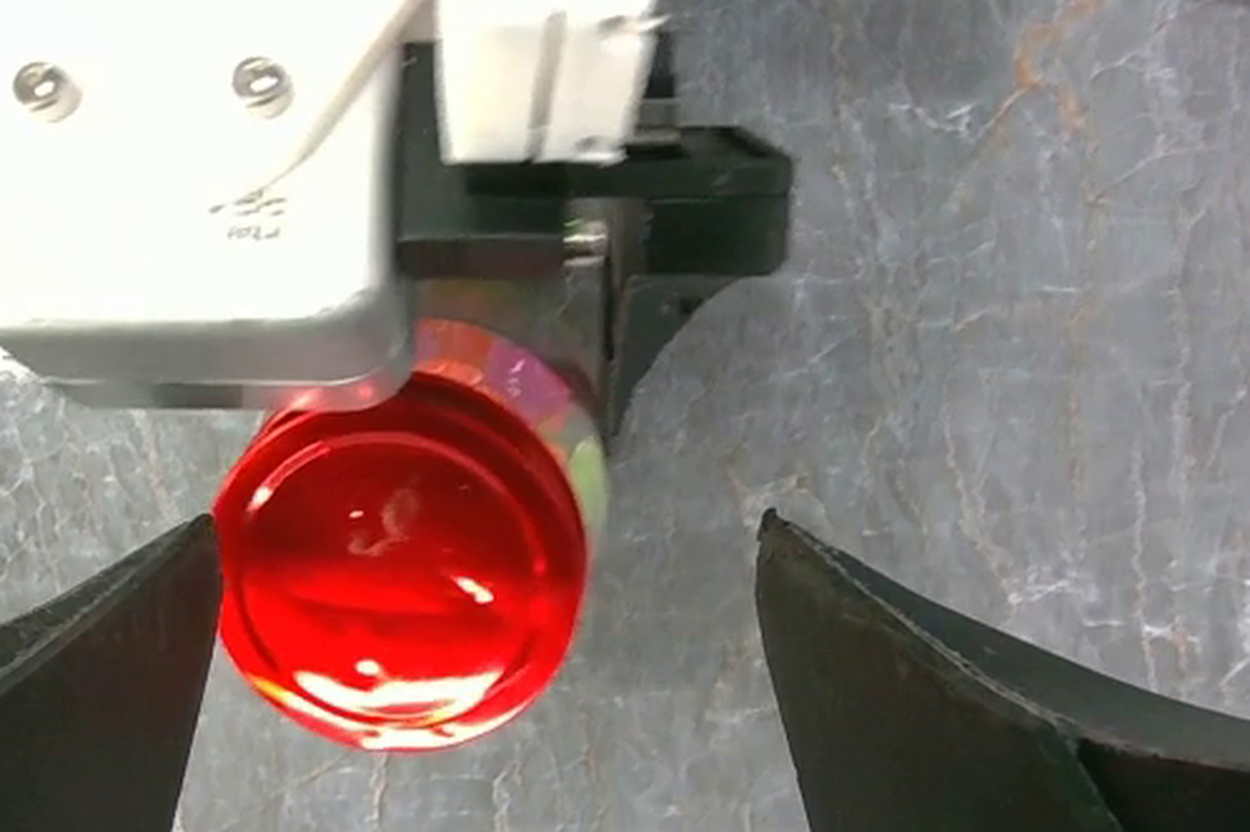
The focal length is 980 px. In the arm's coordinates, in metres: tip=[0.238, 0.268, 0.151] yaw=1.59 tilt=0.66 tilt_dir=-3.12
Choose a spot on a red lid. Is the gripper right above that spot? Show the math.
Red lid: at (399, 535)
Spot straight below the gripper: (486, 540)
Error right in the image ~ -0.014 m
Error up in the image ~ 0.000 m
Image right, in the arm's axes = (cos(yaw), sin(yaw)) = (cos(1.59), sin(1.59)) = (-0.019, 1.000)
Image up, in the arm's axes = (-sin(yaw), cos(yaw)) = (-1.000, -0.019)
Move = error right * image right + error up * image up = -0.014 * (-0.019, 1.000) + 0.000 * (-1.000, -0.019) = (0.000, -0.014) m
Goal = tip + move = (0.238, 0.268) + (0.000, -0.014) = (0.238, 0.254) m
Length of the move = sqrt(0.000**2 + (-0.014)**2) = 0.014 m
Lined up (within 0.02 m)? 0.014 < 0.02, so yes
